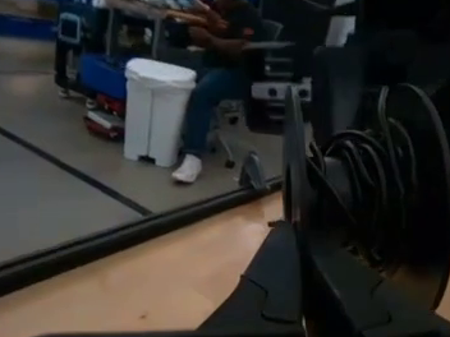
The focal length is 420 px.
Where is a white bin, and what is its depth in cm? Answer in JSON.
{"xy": [160, 83], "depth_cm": 256.0}
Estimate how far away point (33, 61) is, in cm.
473.3
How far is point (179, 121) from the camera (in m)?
2.740
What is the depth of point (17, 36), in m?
4.770
